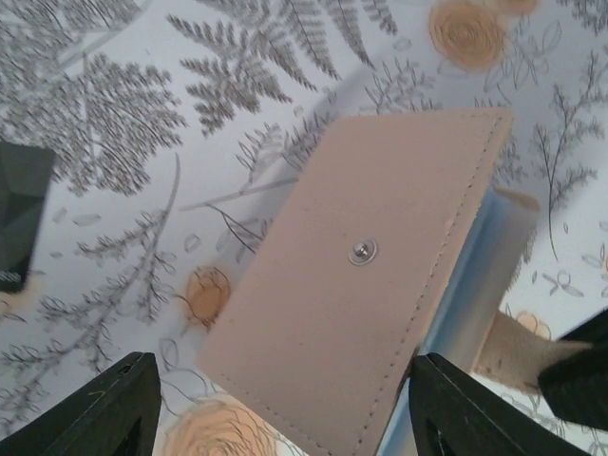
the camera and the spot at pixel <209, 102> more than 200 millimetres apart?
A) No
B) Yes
A
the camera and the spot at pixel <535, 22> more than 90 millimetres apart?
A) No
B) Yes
B
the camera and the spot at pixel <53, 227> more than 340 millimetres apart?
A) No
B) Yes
A
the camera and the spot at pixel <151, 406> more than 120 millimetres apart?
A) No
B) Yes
A
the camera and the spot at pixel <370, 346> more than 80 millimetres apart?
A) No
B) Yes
B
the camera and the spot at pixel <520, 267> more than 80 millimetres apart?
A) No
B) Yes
B
